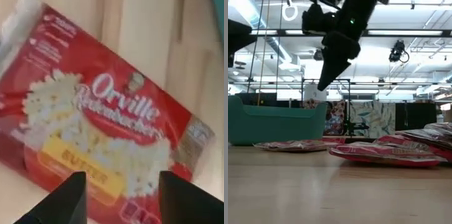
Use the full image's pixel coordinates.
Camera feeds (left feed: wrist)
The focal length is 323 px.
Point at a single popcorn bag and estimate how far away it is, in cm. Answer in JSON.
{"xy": [77, 138], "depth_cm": 21.5}
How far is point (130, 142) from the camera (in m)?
0.226
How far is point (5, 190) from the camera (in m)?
0.209
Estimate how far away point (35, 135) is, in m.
0.206
